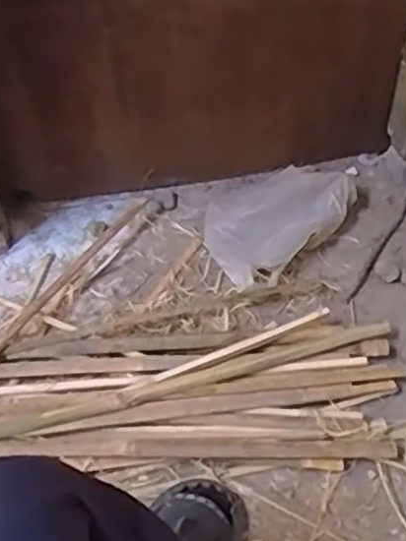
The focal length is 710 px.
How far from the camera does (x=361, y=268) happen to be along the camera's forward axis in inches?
53.04

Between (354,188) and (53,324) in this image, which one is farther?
(354,188)

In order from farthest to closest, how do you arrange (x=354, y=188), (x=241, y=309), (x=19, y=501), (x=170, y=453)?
(x=354, y=188) → (x=241, y=309) → (x=170, y=453) → (x=19, y=501)

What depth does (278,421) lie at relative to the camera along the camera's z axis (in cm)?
109.8

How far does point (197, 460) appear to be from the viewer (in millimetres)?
1084

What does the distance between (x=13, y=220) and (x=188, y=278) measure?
39.2cm

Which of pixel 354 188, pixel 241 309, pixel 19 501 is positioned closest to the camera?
pixel 19 501

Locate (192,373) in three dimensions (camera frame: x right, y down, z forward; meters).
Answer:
(-0.015, 0.164, 1.154)

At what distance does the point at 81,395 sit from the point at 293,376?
33.4 centimetres

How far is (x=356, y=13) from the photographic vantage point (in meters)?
1.32

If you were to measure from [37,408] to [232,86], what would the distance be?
707 millimetres

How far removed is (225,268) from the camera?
1.31 m

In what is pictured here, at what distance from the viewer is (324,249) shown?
4.547ft

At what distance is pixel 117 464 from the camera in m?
1.08

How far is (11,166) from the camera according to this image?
1.42 metres

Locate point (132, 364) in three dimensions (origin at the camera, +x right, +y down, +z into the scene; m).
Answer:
(-0.113, 0.153, 1.189)

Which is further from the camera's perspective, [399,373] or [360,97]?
[360,97]

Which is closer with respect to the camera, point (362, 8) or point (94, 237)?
point (362, 8)

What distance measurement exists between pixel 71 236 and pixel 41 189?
127 mm

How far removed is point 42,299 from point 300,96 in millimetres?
650

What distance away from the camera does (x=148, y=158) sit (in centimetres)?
149.2

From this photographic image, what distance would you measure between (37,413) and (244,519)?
344 mm

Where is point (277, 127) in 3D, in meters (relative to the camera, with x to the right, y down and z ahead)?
(0.159, -0.307, 1.494)
